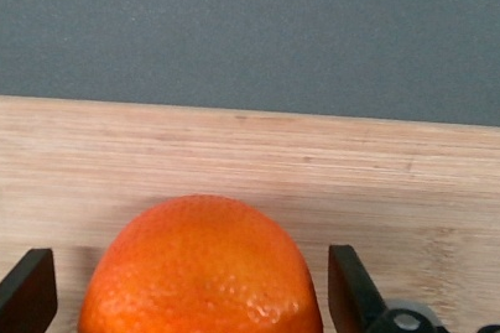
Determine the left-right offset of the wooden cutting board at pixel (x=472, y=222) from the fingertips.

right by 9.6 cm

Compute the lateral displacement of the orange at pixel (x=199, y=300) from the center of the fingertips.

right by 0.5 cm

Please tell me how far I should go up or down in the end effector's frame to center on the wooden cutting board at pixel (x=472, y=222).

up by 1.9 cm

